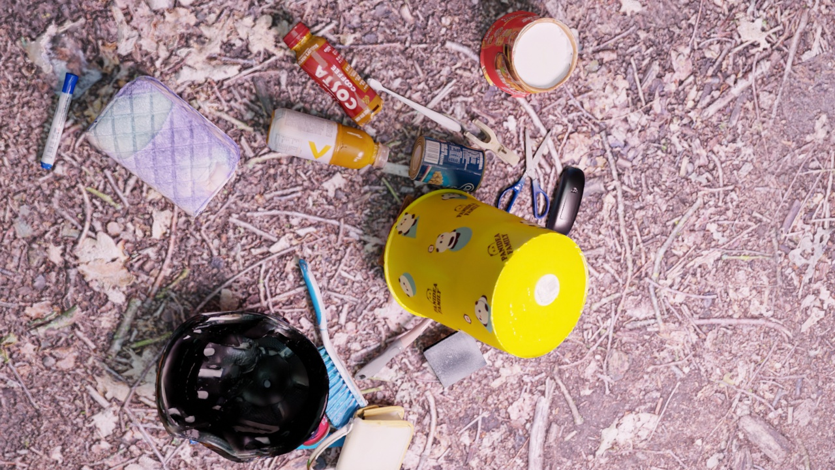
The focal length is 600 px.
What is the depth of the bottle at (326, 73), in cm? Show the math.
Endpoints: (290, 30), (374, 117)
Real size ~ 18.5 cm
Apparent size = sqrt((374 - 290)**2 + (117 - 30)**2) = 121 px
Depth = focal length * real size / apparent size = 600 * 18.5 / 121 = 91.7 cm
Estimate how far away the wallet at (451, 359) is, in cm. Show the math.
Endpoints: (430, 366), (476, 340)
Real size ~ 9.9 cm
Apparent size = sqrt((476 - 430)**2 + (366 - 340)**2) = 53 px
Depth = focal length * real size / apparent size = 600 * 9.9 / 53 = 112.1 cm
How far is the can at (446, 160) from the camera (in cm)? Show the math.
Endpoints: (411, 155), (484, 172)
Real size ~ 12.4 cm
Apparent size = sqrt((484 - 411)**2 + (172 - 155)**2) = 75 px
Depth = focal length * real size / apparent size = 600 * 12.4 / 75 = 99.2 cm
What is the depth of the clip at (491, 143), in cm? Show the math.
Endpoints: (467, 131), (516, 165)
Real size ~ 10.2 cm
Apparent size = sqrt((516 - 467)**2 + (165 - 131)**2) = 60 px
Depth = focal length * real size / apparent size = 600 * 10.2 / 60 = 102.0 cm
